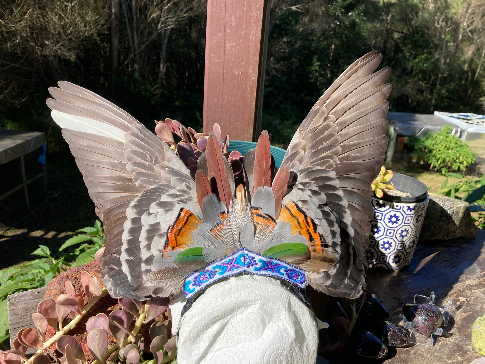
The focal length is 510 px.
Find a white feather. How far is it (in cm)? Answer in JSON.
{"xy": [87, 126], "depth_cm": 70.3}
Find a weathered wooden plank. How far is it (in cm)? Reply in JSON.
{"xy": [22, 311], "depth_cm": 77.2}
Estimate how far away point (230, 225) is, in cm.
58.7
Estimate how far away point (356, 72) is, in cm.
72.0
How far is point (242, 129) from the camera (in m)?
1.00
